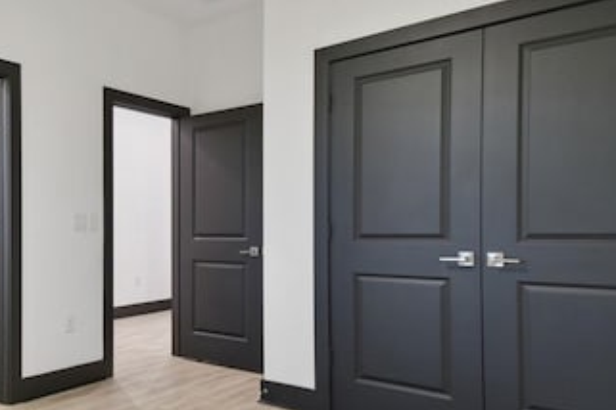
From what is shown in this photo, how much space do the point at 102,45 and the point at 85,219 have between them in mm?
1296

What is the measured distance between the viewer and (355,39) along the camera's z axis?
131 inches

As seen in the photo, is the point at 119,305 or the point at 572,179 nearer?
the point at 572,179

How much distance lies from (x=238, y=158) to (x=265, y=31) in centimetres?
111

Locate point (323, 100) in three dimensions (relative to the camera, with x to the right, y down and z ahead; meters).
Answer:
(0.06, -0.60, 3.38)

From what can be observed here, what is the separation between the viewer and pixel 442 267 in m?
3.02

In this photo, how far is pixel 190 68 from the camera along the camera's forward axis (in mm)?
4768

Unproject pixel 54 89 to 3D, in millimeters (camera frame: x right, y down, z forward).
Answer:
(-1724, -792, 3623)

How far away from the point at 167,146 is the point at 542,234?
5.79m

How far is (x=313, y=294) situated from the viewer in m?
3.38

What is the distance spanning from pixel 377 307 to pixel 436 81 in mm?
1235

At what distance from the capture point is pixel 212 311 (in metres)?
4.51

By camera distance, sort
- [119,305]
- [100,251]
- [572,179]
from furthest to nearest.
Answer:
[119,305]
[100,251]
[572,179]

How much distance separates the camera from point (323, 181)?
11.0 feet

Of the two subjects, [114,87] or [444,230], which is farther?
[114,87]

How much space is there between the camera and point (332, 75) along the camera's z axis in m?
3.38

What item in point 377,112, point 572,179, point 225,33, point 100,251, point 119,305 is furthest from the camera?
point 119,305

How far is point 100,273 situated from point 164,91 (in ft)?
5.22

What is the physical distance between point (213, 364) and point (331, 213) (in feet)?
6.18

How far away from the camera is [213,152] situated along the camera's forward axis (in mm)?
4575

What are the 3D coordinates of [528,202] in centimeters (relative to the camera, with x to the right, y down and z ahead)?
(99, 0, 284)

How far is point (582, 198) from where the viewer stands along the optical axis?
2729 millimetres

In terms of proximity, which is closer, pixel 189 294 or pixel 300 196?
pixel 300 196
